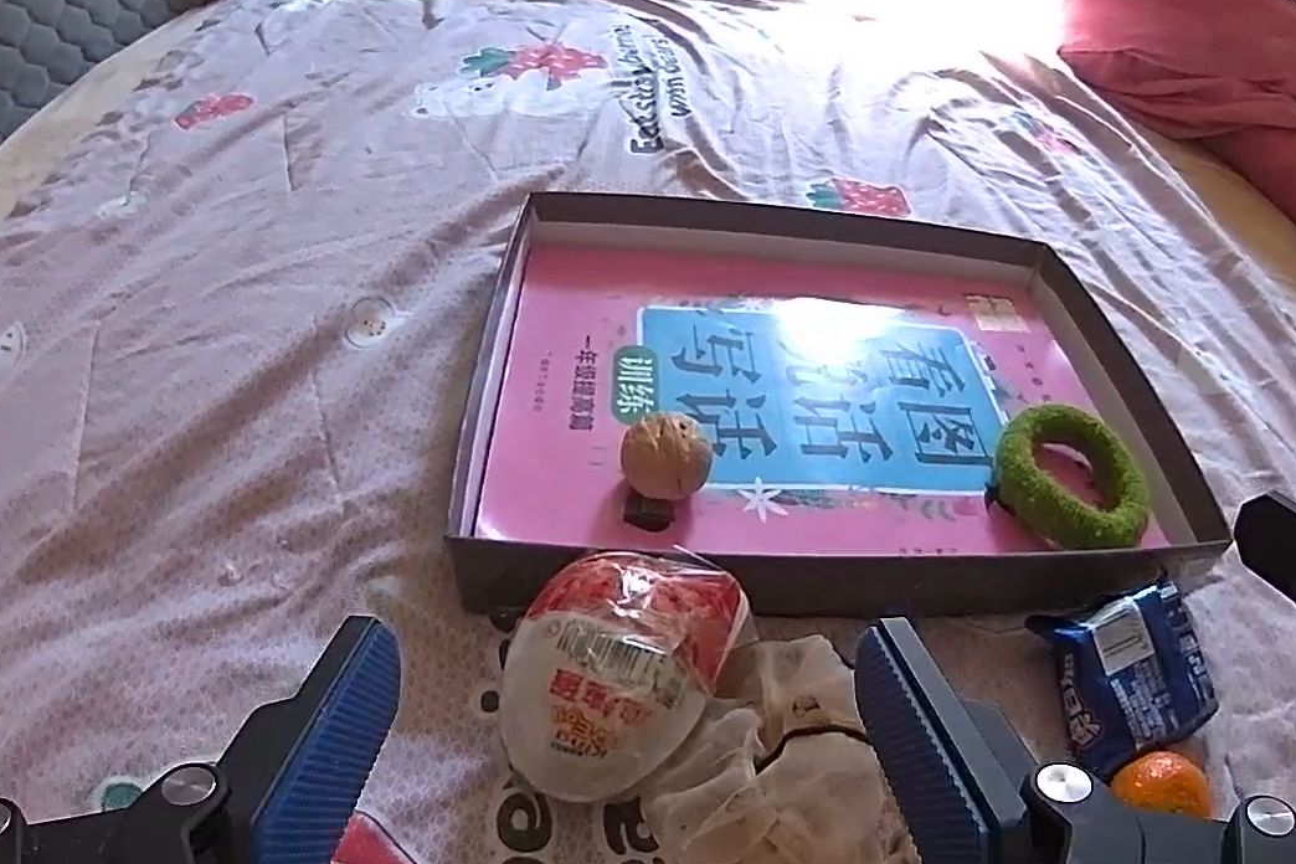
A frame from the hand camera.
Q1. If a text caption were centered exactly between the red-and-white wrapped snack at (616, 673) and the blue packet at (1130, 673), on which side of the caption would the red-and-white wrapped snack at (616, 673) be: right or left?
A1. left

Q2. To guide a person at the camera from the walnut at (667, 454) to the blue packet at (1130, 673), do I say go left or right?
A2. right

